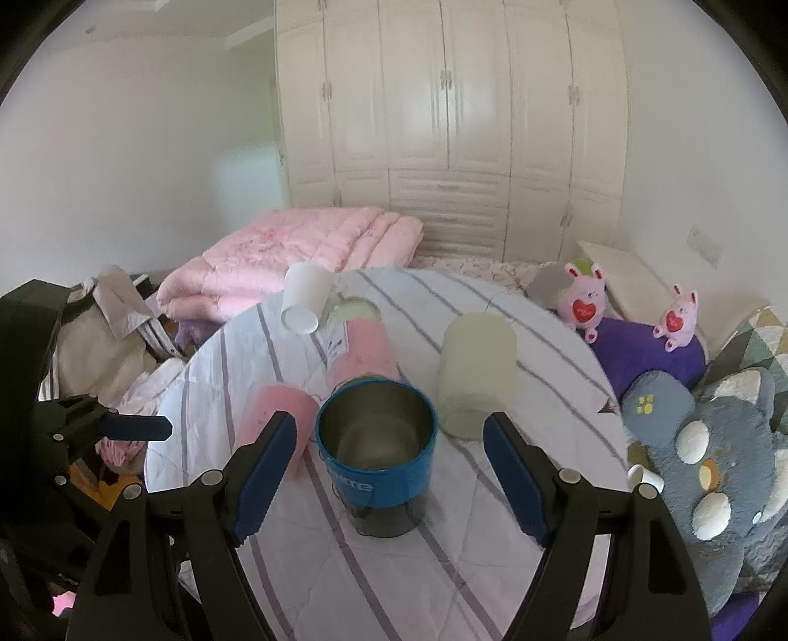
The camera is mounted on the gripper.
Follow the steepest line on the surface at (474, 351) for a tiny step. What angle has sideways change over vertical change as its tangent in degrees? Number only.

77

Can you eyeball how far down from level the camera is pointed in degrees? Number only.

34

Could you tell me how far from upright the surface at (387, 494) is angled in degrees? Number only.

3

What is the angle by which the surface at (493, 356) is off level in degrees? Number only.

14

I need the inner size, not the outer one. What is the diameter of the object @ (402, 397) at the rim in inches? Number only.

2.3

